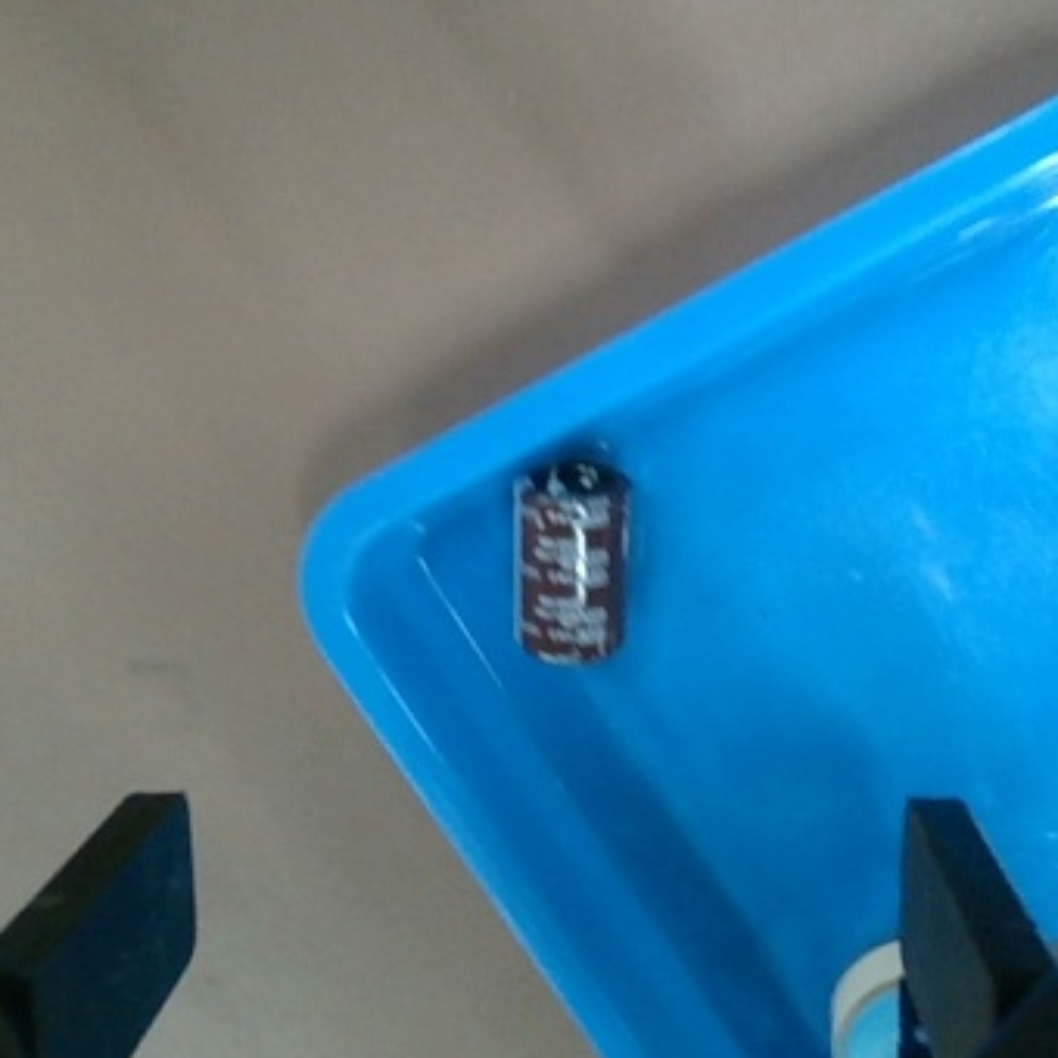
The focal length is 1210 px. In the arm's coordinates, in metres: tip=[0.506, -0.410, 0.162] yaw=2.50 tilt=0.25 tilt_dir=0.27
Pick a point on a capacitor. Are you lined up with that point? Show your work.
Capacitor: at (567, 552)
Going straight down, the gripper lands at: (677, 467)
Error right in the picture ≈ -0.024 m
Error up in the picture ≈ -0.013 m
Picture right, in the arm's axes = (cos(yaw), sin(yaw)) = (cos(2.50), sin(2.50)) = (-0.801, 0.598)
Picture up, in the arm's axes = (-sin(yaw), cos(yaw)) = (-0.598, -0.801)
Move = error right * picture right + error up * picture up = -0.024 * (-0.801, 0.598) + (-0.013) * (-0.598, -0.801) = (0.027, -0.004) m
Target = tip + move = (0.506, -0.410) + (0.027, -0.004) = (0.533, -0.414) m
Distance to move = sqrt(0.027^2 + (-0.004)^2) = 0.027 m
Lined up (within 0.02 m)? 0.027 >= 0.02, so no
